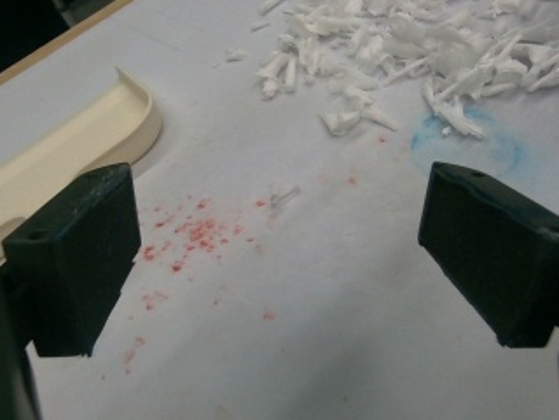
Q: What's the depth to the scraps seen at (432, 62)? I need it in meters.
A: About 0.214 meters
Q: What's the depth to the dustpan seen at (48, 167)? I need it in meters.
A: About 0.254 meters
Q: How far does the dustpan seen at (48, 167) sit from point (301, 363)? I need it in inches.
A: About 8.7 inches
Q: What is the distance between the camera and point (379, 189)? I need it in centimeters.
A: About 17.7 centimeters
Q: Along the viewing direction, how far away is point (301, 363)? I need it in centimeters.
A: About 14.0 centimeters
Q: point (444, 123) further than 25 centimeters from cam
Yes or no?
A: No
